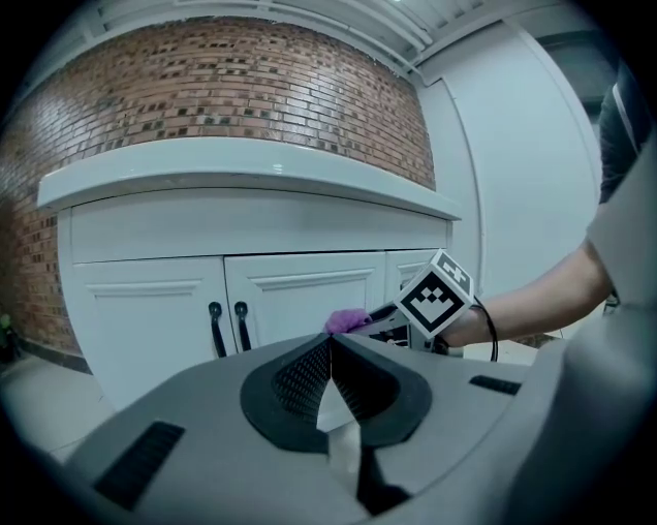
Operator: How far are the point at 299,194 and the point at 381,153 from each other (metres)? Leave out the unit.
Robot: 0.975
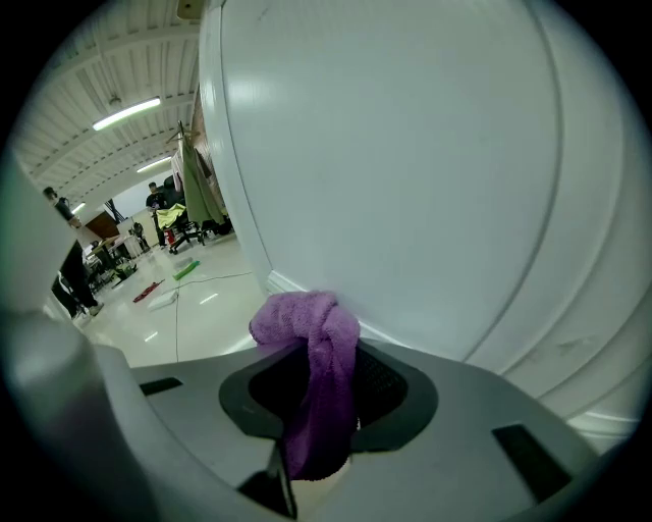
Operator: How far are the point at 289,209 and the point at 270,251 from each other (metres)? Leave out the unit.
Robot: 0.068
